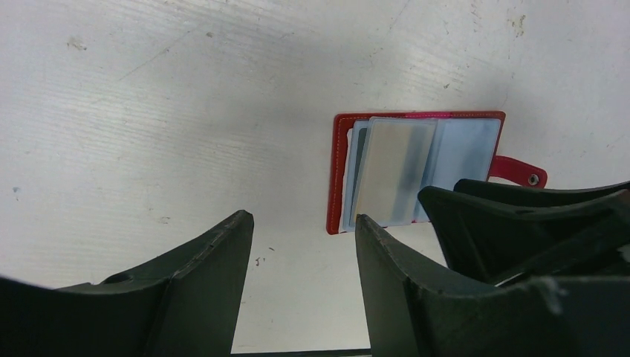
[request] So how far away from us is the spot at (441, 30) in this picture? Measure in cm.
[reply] 23.7 cm.
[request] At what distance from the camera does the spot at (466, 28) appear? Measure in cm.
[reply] 24.2 cm.
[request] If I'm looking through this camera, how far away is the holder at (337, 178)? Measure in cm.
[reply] 26.1 cm.
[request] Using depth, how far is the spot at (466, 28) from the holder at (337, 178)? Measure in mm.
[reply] 151 mm.
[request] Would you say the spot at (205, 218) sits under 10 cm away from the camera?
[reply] No.
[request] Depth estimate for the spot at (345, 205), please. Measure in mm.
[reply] 274 mm.
